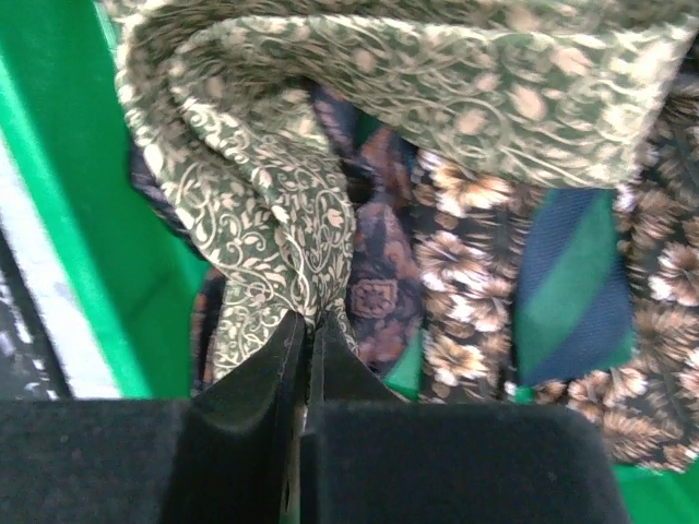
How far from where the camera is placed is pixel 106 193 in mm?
164

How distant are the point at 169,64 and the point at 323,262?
6.7cm

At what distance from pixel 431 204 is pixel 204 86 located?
0.272 ft

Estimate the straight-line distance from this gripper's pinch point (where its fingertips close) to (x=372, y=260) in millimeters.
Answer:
41

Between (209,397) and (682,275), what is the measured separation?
19.1 cm

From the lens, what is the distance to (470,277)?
7.30 inches

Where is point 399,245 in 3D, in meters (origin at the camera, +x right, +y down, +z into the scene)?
(0.019, -0.006, 0.180)

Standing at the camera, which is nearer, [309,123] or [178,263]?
[309,123]

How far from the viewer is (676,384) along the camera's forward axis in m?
0.198

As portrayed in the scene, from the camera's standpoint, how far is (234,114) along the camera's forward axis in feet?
0.426

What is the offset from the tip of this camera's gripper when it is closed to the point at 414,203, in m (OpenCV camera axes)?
(0.035, -0.039, 0.021)

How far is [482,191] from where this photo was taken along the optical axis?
0.153 meters

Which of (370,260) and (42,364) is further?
(42,364)

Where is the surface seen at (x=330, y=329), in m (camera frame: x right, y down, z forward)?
(-0.005, 0.017, 0.122)

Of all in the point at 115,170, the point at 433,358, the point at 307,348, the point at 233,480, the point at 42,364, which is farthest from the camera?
the point at 42,364

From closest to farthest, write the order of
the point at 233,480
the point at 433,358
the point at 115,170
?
the point at 233,480, the point at 115,170, the point at 433,358

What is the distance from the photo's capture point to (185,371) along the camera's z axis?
199mm

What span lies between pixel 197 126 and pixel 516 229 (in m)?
0.111

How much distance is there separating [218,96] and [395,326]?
0.395 feet

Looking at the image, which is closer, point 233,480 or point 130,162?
point 233,480

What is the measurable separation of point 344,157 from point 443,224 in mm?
42

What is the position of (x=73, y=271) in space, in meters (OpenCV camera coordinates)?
(-0.090, 0.003, 0.150)

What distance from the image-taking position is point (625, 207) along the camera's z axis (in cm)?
19.6

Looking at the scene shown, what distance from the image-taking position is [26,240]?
21.3cm

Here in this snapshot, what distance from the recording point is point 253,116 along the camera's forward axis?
135mm

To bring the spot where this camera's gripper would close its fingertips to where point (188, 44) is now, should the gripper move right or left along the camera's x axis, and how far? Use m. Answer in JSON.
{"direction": "left", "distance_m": 0.030}

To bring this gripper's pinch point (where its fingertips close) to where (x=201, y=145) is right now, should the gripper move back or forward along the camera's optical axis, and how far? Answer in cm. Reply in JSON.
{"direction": "back", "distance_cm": 2.3}
